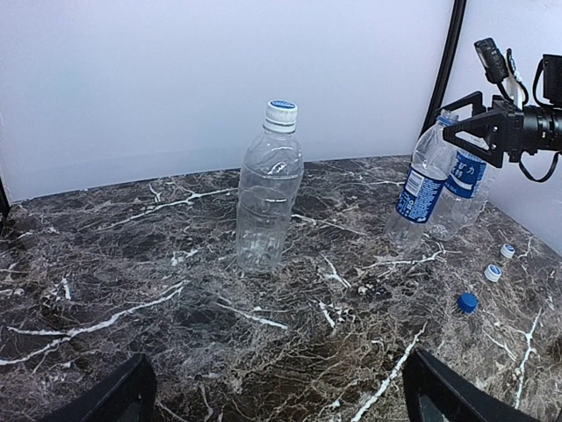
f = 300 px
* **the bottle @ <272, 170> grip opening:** 2.4 in
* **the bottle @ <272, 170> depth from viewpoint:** 11.6 in
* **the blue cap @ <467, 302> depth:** 14.1 in
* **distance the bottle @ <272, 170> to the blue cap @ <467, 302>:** 13.2 in
